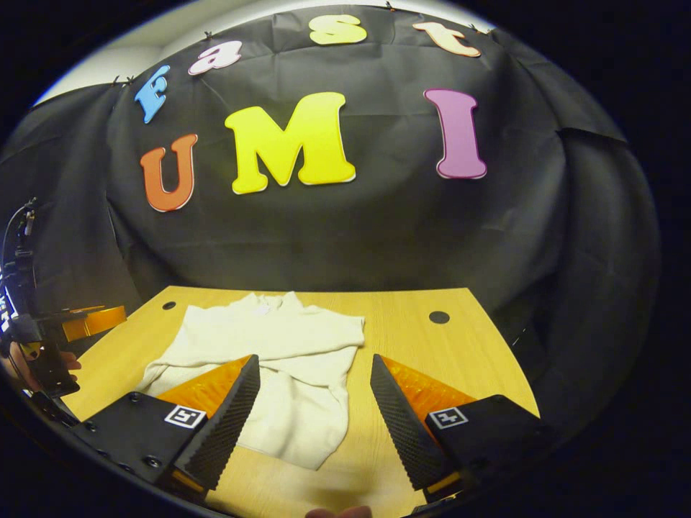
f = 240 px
How far is pixel column 453, row 120 from me, looking through this camera? approx. 478 millimetres
what is the distance from camera to pixel column 152, row 211 minus the distance to pixel column 350, row 155 approx. 108 millimetres
Could you work out the distance between pixel column 350, row 155 and pixel column 260, row 314? approx. 547 millimetres
Compared with pixel column 341, row 400, is pixel column 260, row 314 farther from the camera? yes
